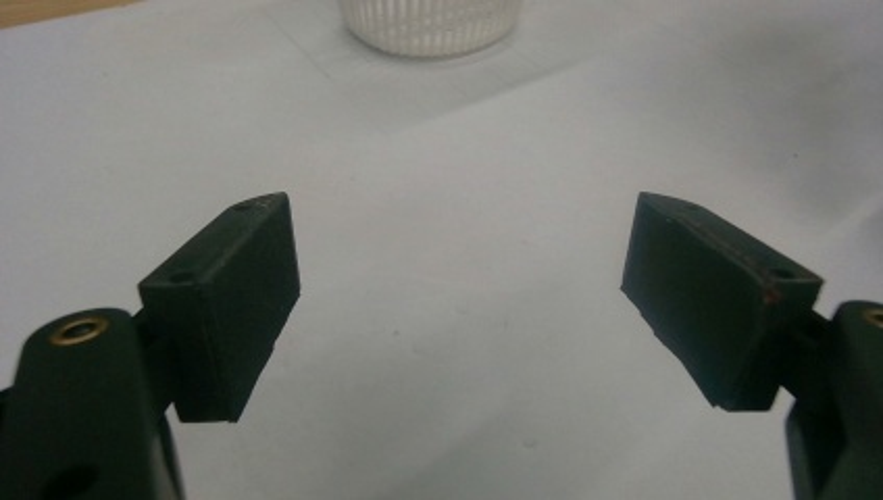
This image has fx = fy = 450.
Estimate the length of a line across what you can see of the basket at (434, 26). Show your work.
Real size ≈ 11.1 cm
Edges: (348, 29), (513, 29)
Apparent size = 513 − 348 = 165 px
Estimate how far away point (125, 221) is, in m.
0.202
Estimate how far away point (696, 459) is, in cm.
15.3
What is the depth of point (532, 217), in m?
0.216
